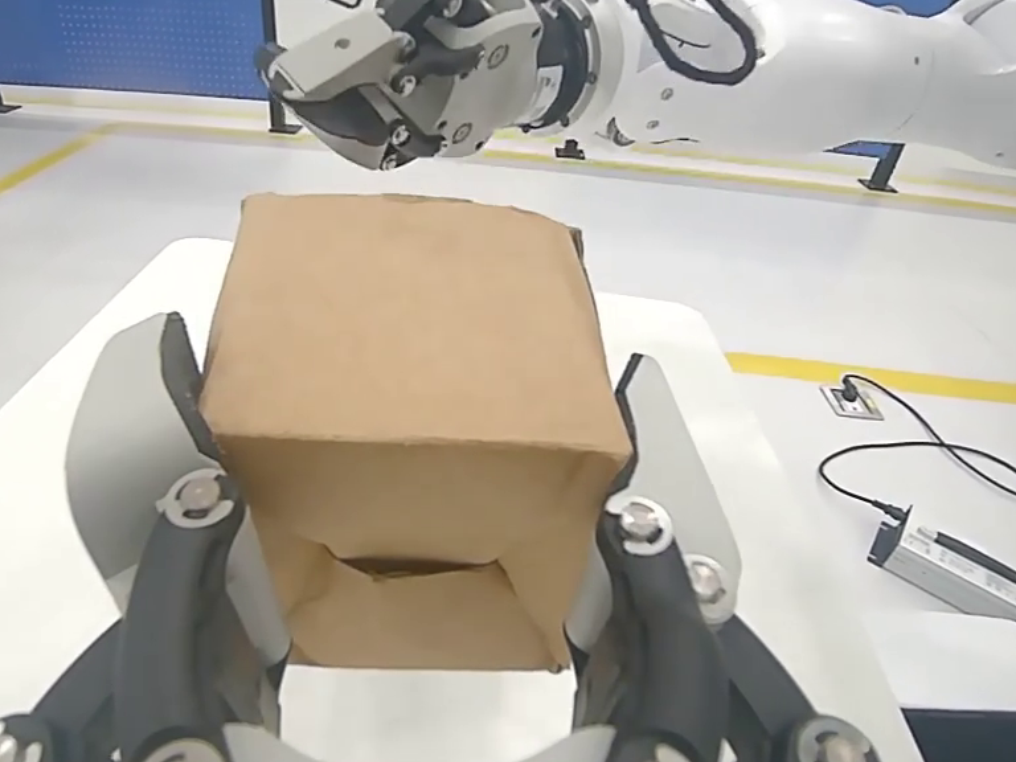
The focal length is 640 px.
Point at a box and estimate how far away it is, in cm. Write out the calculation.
Location: (413, 413)
Endpoints: (211, 429), (627, 435)
Size in pixels = sqrt((627 - 211)^2 + (435 - 429)^2) = 416 px
True size: about 6.2 cm
Depth = focal length * true size / size in pixels = 640 * 6.2 / 416 = 9.5 cm
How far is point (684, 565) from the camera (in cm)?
8.4
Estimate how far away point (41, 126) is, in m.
3.011
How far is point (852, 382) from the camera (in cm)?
165.5
